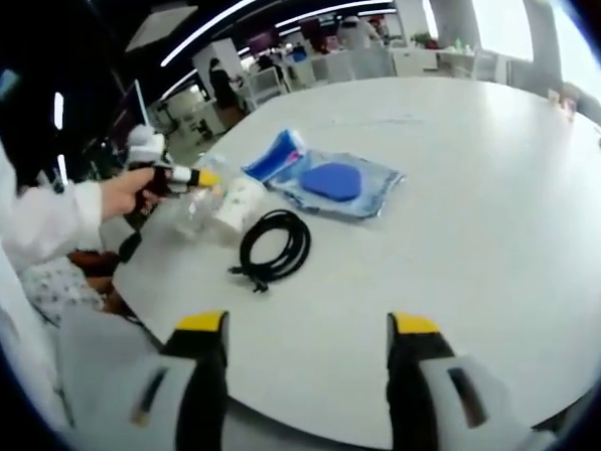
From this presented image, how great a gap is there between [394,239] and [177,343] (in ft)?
0.759

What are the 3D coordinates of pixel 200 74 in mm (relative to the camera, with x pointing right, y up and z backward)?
(-2673, 3974, -4059)

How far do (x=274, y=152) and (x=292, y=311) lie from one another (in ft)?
0.951

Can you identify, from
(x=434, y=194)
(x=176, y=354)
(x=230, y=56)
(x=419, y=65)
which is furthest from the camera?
(x=230, y=56)

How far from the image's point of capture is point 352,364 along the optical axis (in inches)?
6.14

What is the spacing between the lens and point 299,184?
349mm

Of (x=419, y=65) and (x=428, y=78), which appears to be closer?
(x=428, y=78)

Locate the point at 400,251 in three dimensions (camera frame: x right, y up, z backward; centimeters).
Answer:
(11.1, -2.9, -21.6)

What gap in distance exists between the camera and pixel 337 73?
3.608 ft

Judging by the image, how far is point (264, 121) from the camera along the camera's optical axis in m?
0.743

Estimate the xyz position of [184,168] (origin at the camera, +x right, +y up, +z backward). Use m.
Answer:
(-0.193, 0.094, -0.304)

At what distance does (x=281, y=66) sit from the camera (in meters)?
2.525

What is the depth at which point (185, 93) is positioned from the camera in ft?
13.487

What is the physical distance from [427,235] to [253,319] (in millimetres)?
225

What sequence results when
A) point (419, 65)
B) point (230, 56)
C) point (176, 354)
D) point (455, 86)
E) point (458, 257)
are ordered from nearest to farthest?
point (176, 354), point (458, 257), point (455, 86), point (419, 65), point (230, 56)

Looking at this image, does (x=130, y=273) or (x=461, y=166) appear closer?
(x=461, y=166)

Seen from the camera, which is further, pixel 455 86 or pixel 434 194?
pixel 455 86

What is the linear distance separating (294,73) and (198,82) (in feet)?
8.477

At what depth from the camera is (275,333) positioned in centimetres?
20.2

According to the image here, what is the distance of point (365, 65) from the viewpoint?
98.6 centimetres

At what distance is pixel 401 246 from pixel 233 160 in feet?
1.661

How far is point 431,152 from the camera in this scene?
308 millimetres

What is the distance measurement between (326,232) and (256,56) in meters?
3.709
